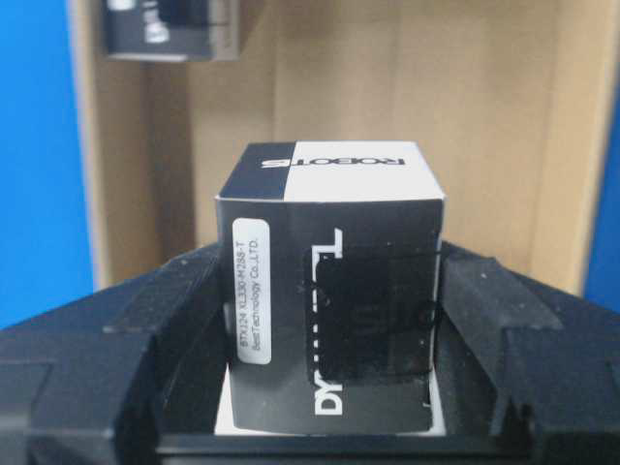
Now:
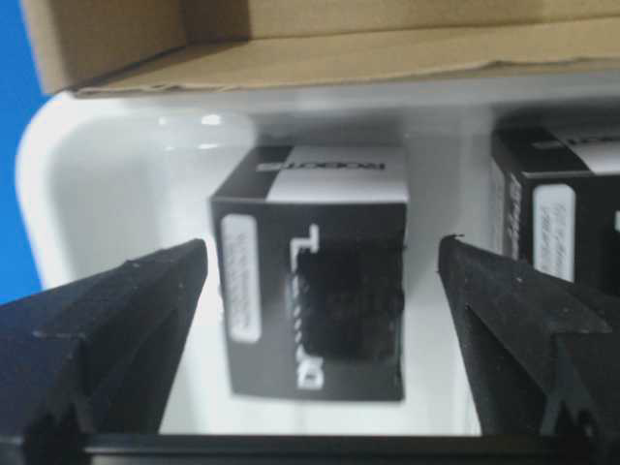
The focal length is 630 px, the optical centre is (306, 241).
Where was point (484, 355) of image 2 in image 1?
on the gripper
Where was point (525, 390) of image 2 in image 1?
on the gripper
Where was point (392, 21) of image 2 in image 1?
hidden
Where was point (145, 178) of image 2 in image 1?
hidden
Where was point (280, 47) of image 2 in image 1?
hidden
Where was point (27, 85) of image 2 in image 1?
hidden
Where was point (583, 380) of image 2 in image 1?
on the gripper
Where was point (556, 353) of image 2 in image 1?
on the gripper
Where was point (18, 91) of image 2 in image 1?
hidden
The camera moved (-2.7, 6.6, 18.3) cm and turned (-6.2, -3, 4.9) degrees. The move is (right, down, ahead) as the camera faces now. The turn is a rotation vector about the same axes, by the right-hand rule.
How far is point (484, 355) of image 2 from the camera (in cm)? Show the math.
Same point in image 1: it moves with the camera, so can't triangulate
Estimated depth: about 13.1 cm
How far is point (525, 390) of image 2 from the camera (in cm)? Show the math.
Same point in image 1: it moves with the camera, so can't triangulate
Estimated depth: about 11.7 cm
